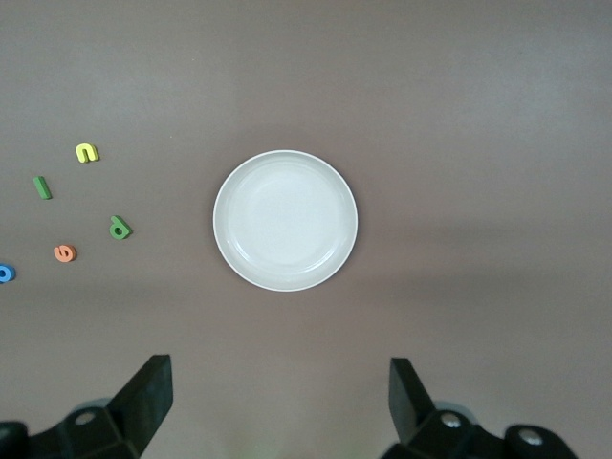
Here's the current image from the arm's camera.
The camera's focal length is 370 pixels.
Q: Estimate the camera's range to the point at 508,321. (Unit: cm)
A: About 57 centimeters.
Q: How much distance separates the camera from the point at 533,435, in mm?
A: About 95 millimeters.
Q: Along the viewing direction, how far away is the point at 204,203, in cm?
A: About 53 centimeters.
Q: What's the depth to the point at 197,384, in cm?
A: About 59 centimeters.
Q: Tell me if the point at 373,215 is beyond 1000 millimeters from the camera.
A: Nope.
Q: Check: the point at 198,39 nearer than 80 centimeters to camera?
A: Yep.
